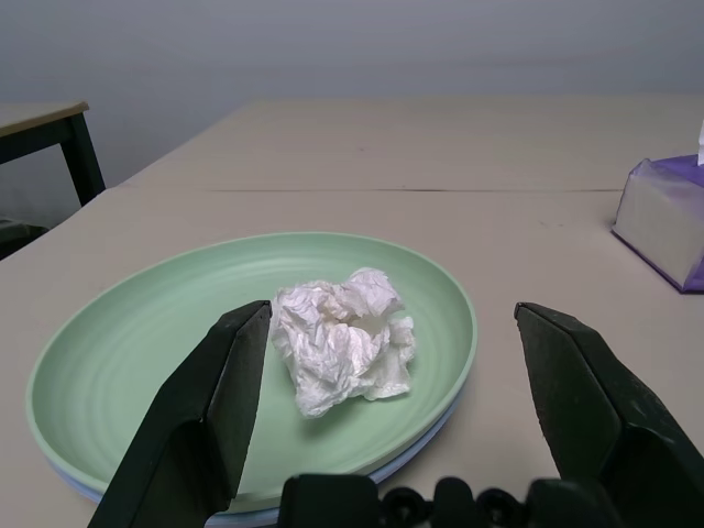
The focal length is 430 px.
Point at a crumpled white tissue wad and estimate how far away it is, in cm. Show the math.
Position in the image: (340, 351)
Opposite edges: (329, 283), (359, 395)
Apparent size = √((359 - 329)² + (395 - 283)²) = 116 px
Real size ≈ 4.5 cm
Distance from the camera = focal length · real size / apparent size = 430 · 4.5 / 116 = 16.7 cm
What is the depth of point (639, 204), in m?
0.30
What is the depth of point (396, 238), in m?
0.34
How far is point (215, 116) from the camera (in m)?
1.32
